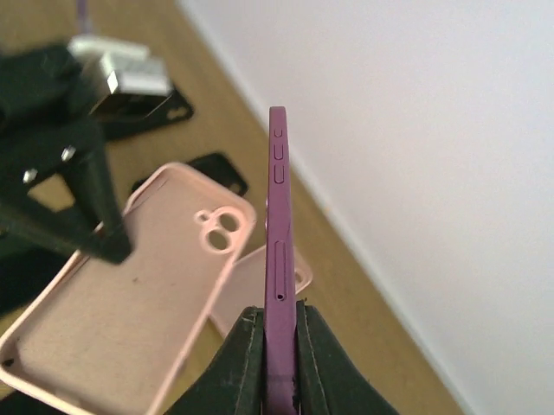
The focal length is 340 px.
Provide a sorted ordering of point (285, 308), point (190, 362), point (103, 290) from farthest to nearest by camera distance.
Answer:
point (190, 362)
point (103, 290)
point (285, 308)

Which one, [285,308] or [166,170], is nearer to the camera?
[285,308]

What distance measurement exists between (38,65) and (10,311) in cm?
24.1

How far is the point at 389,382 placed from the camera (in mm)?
452

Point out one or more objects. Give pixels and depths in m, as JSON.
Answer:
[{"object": "purple phone", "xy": [278, 259], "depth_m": 0.091}]

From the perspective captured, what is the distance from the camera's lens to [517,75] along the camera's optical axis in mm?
353

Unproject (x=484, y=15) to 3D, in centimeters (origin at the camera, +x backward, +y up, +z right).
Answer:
(-35.5, 20.6, 21.8)

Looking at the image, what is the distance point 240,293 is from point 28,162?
28.8cm

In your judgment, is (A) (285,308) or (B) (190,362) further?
(B) (190,362)

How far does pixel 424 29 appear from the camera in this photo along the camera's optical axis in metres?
0.40

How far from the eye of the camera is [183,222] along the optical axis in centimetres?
21.9

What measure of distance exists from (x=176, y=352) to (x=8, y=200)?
0.353ft

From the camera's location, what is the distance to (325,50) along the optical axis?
495mm

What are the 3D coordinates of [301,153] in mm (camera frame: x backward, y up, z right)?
(-588, 96, 40)

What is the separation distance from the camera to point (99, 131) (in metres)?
0.18

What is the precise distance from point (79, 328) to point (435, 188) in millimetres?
429

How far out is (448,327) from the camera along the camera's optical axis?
500 millimetres

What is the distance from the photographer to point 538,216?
0.38 meters
